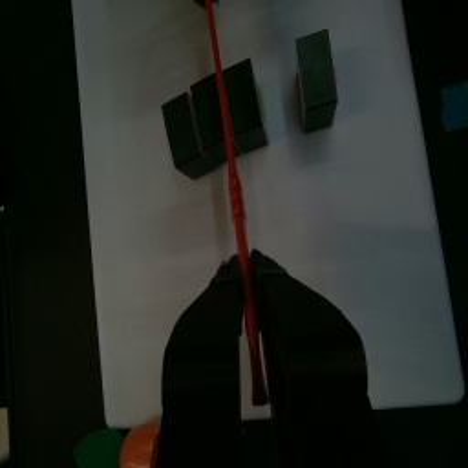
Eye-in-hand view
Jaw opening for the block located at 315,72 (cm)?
2.1cm

